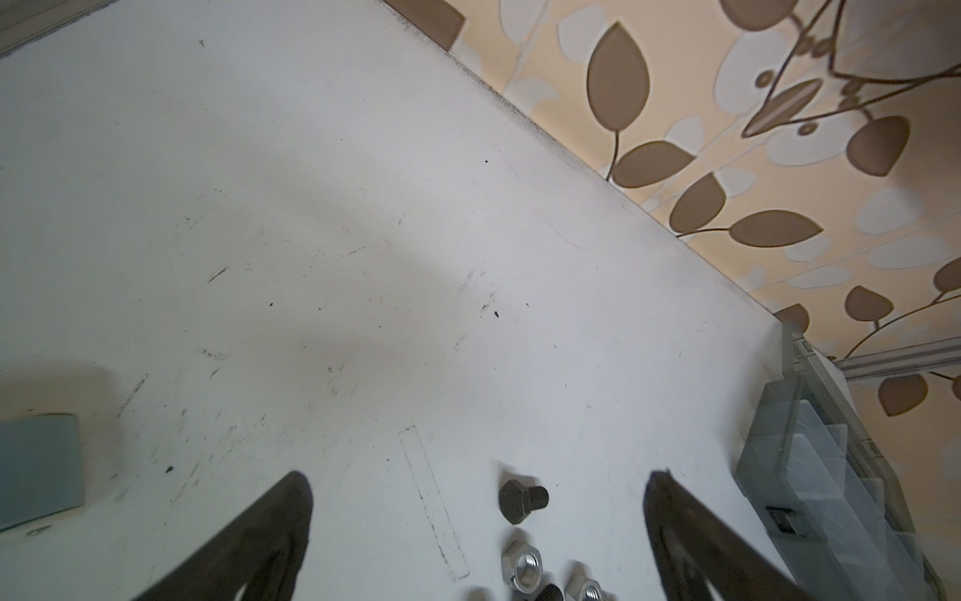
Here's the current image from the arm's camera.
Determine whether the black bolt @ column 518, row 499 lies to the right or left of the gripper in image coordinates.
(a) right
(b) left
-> (a)
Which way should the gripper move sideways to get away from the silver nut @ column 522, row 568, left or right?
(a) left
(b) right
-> (a)
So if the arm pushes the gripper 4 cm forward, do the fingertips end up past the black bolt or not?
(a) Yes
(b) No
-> (b)
